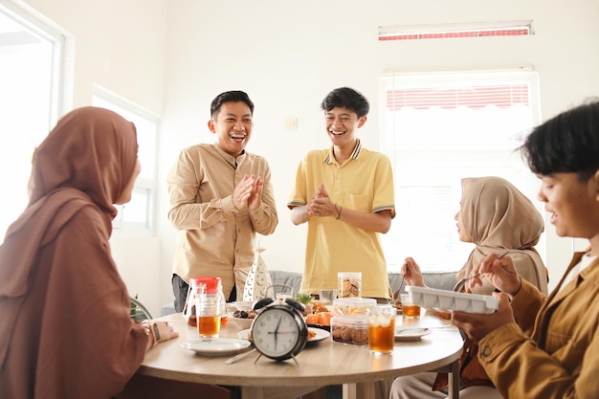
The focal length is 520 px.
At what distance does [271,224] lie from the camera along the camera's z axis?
2561 millimetres

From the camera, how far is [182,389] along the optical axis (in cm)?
150

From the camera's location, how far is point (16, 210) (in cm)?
315

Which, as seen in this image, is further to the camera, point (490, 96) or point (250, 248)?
point (490, 96)

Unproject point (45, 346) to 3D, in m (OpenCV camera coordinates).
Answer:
(-0.59, 0.34, 1.19)

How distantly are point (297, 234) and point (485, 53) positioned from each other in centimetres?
228

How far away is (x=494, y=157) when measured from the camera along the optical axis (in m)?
4.49

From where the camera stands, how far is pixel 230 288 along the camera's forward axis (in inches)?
97.6

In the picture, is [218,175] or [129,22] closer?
[218,175]

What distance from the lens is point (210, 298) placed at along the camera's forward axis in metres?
1.53

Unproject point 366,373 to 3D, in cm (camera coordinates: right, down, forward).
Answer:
(15, 39, 116)

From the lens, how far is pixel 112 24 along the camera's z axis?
399cm

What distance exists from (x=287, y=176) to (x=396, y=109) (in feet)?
3.76

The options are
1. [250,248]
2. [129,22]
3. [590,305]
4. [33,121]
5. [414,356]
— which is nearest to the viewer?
[590,305]

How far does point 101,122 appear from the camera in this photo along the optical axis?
148 centimetres

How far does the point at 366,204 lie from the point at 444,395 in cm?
105

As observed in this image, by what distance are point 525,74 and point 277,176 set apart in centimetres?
232

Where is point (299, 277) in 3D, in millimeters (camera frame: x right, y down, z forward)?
(-4, 642, 4273)

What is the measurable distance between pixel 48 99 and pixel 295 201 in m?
2.00

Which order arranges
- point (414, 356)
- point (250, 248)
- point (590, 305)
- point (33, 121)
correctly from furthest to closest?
point (33, 121), point (250, 248), point (414, 356), point (590, 305)

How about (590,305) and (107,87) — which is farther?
(107,87)

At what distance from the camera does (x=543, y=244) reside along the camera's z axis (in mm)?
4332

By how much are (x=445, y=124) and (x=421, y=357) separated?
3534 mm
